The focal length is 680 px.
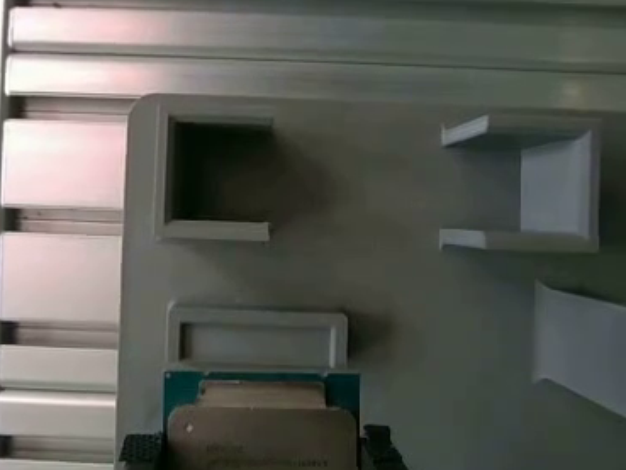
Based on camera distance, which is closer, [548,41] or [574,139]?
[574,139]

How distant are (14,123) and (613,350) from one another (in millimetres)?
202

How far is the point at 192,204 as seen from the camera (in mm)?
226

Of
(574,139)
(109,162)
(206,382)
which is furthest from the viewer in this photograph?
(109,162)

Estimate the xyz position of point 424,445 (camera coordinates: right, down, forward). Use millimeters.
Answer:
(37, 71, 240)

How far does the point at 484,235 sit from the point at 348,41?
86 millimetres

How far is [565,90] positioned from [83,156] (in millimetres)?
172

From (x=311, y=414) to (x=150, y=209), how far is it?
4.03 inches

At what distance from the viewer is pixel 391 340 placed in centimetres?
23.7

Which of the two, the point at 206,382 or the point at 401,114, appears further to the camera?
the point at 401,114

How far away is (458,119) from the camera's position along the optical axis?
0.238 meters

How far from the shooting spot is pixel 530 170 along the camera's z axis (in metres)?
0.234

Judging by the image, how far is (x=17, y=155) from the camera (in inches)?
8.83

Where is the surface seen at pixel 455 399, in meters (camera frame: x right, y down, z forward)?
(0.047, 0.055, 0.241)

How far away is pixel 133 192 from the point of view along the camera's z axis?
0.225m

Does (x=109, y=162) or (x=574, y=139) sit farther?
(x=109, y=162)

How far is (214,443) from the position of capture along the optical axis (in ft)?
0.491

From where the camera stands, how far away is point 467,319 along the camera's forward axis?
0.240 meters

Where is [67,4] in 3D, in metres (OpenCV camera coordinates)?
(-0.088, -0.083, 0.227)

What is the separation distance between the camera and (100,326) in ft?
0.758

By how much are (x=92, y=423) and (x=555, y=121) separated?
0.179 m

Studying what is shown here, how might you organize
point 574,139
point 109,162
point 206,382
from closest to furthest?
1. point 206,382
2. point 574,139
3. point 109,162

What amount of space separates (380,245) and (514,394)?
68 millimetres
